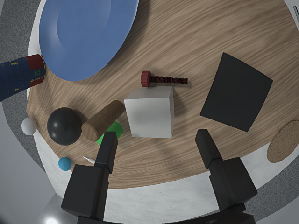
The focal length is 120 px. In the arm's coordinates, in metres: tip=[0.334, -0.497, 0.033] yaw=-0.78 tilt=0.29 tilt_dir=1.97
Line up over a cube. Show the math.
Cube: pixel (151, 112)
Where the gripper would land: (160, 128)
Gap right in the image ≈ -0.011 m
Gap up in the image ≈ 0.016 m
Image right, in the arm's axes = (cos(yaw), sin(yaw)) = (cos(-0.78), sin(-0.78)) = (0.711, -0.703)
Image up, in the arm's axes = (-sin(yaw), cos(yaw)) = (0.703, 0.711)
Move = gap right × image right + gap up × image up = -0.011 × (0.711, -0.703) + 0.016 × (0.703, 0.711) = (0.003, 0.019) m
New position = tip + move = (0.334, -0.497) + (0.003, 0.019) = (0.337, -0.478) m
Distance to move = √(0.003² + 0.019²) = 0.019 m
Lined up before moving (within 0.02 m)? 0.019 < 0.02, so yes
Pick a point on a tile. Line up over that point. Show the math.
Tile: pixel (236, 93)
Where the gripper would land: (160, 128)
Gap right in the image ≈ 0.086 m
Gap up in the image ≈ 0.033 m
Image right, in the arm's axes = (cos(yaw), sin(yaw)) = (cos(-0.78), sin(-0.78)) = (0.711, -0.703)
Image up, in the arm's axes = (-sin(yaw), cos(yaw)) = (0.703, 0.711)
Move = gap right × image right + gap up × image up = 0.086 × (0.711, -0.703) + 0.033 × (0.703, 0.711) = (0.084, -0.037) m
New position = tip + move = (0.334, -0.497) + (0.084, -0.037) = (0.418, -0.534) m
Distance to move = √(0.084² + (-0.037)²) = 0.092 m
Lined up before moving (within 0.02 m)? 0.092 ≥ 0.02, so no
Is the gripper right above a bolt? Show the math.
Bolt: pixel (149, 79)
Where the gripper would land: (160, 128)
Gap right in the image ≈ -0.020 m
Gap up in the image ≈ 0.041 m
Image right, in the arm's axes = (cos(yaw), sin(yaw)) = (cos(-0.78), sin(-0.78)) = (0.711, -0.703)
Image up, in the arm's axes = (-sin(yaw), cos(yaw)) = (0.703, 0.711)
Move = gap right × image right + gap up × image up = -0.020 × (0.711, -0.703) + 0.041 × (0.703, 0.711) = (0.015, 0.043) m
New position = tip + move = (0.334, -0.497) + (0.015, 0.043) = (0.349, -0.454) m
Distance to move = √(0.015² + 0.043²) = 0.046 m
Lined up (within 0.02 m)? 0.046 ≥ 0.02, so no
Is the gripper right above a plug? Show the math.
Plug: pixel (90, 159)
Where the gripper would land: (160, 128)
Gap right in the image ≈ -0.161 m
Gap up in the image ≈ -0.142 m
Image right, in the arm's axes = (cos(yaw), sin(yaw)) = (cos(-0.78), sin(-0.78)) = (0.711, -0.703)
Image up, in the arm's axes = (-sin(yaw), cos(yaw)) = (0.703, 0.711)
Move = gap right × image right + gap up × image up = -0.161 × (0.711, -0.703) + (-0.142) × (0.703, 0.711) = (-0.214, 0.012) m
New position = tip + move = (0.334, -0.497) + (-0.214, 0.012) = (0.120, -0.485) m
Distance to move = √((-0.214)² + 0.012²) = 0.214 m
Lined up (within 0.02 m)? 0.214 ≥ 0.02, so no
